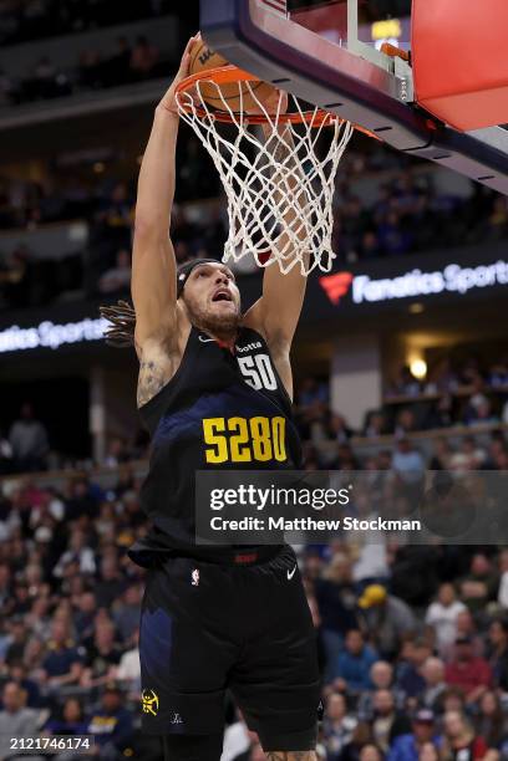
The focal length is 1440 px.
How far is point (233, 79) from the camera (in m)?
5.113
